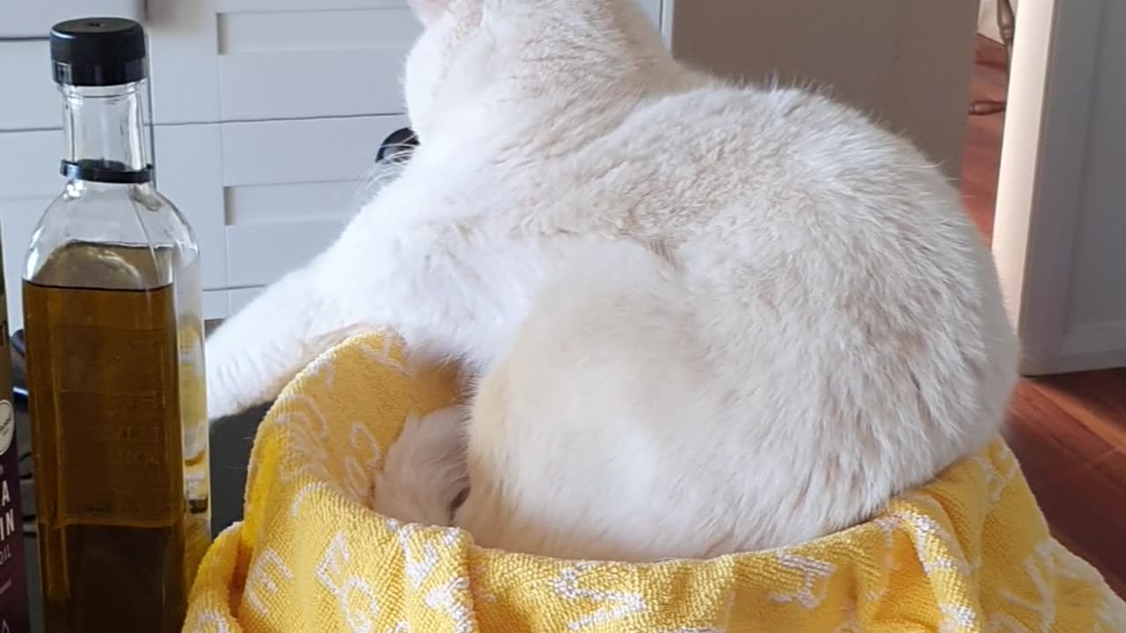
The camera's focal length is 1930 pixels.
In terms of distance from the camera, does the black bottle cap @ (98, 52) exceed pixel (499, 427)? No
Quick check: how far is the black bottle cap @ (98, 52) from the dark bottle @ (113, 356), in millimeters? 129 millimeters
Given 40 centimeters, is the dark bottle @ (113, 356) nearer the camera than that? No
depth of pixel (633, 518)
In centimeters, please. 85.9 centimeters
